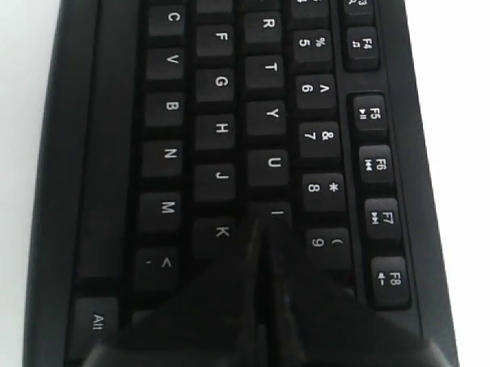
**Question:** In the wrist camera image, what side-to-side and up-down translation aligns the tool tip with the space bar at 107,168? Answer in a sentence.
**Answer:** Pointing the fingers straight at the space bar at 107,168 calls for a shift of 5.6 centimetres to the left and 1.9 centimetres up.

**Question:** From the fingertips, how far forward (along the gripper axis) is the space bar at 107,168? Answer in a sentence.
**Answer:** In the pointing direction, the distance still to close between the jaws and the space bar at 107,168 is 3.4 centimetres.

